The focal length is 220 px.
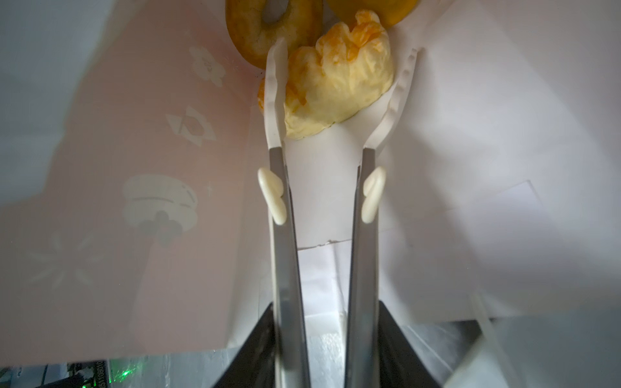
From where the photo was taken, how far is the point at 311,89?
158 millimetres

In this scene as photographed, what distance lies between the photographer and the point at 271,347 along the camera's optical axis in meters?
0.074

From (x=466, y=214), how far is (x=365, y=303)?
9.1 cm

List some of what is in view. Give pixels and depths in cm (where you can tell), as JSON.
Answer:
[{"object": "pale ring bagel", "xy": [249, 30]}, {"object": "flaky pastry", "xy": [339, 87], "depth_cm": 15.6}]

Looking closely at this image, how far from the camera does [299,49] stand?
0.525 feet

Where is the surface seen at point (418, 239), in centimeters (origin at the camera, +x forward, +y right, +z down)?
(14.1, 6.0, 3.1)

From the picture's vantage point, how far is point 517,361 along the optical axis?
107 millimetres

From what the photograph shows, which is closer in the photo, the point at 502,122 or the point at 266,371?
the point at 266,371

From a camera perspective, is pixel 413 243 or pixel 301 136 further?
pixel 301 136

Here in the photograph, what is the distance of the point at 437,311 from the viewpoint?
0.426ft

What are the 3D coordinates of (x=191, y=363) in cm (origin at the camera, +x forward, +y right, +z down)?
(22.1, -13.6, 16.7)

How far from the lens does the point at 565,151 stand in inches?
4.38

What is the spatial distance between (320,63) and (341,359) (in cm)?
19.5

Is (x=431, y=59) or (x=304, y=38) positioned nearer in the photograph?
(x=431, y=59)

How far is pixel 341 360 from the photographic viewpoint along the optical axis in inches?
5.93

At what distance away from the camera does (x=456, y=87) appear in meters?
0.143

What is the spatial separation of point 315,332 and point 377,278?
0.374 ft

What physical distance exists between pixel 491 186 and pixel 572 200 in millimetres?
33
